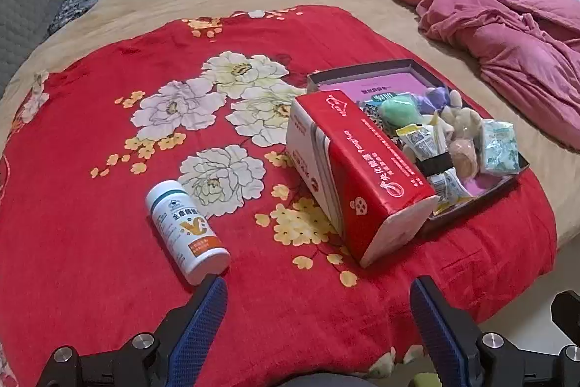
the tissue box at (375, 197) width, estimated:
10.0cm
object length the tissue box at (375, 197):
19.2cm
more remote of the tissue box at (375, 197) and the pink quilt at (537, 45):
the pink quilt
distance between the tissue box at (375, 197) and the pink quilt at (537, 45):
58.8cm
